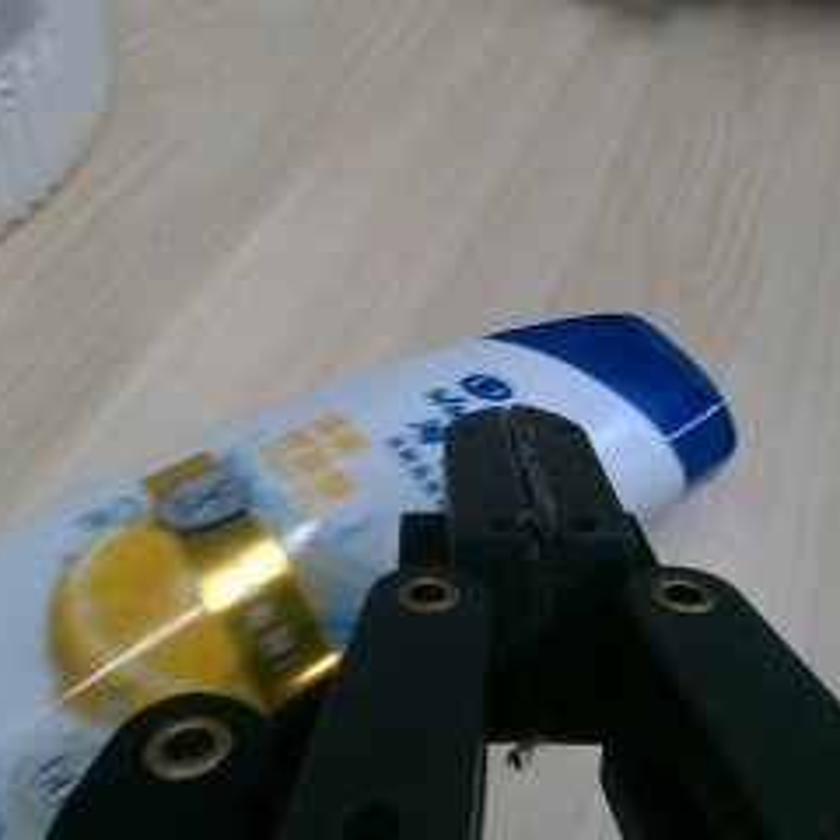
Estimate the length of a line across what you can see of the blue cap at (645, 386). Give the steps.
Physical span ≈ 4.6 cm
Edges: (559, 322), (730, 450)
Apparent span = sqrt((730 - 559)^2 + (450 - 322)^2) = 214 px
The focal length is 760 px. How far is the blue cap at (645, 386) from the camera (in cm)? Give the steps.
Distance = focal length * physical span / apparent span = 760 * 4.6 / 214 = 16.3 cm
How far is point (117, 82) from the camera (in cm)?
23.2
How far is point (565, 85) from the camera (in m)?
0.273
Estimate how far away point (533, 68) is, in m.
0.276
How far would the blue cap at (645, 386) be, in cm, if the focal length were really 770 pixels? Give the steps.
Distance = focal length * physical span / apparent span = 770 * 4.6 / 214 = 16.6 cm
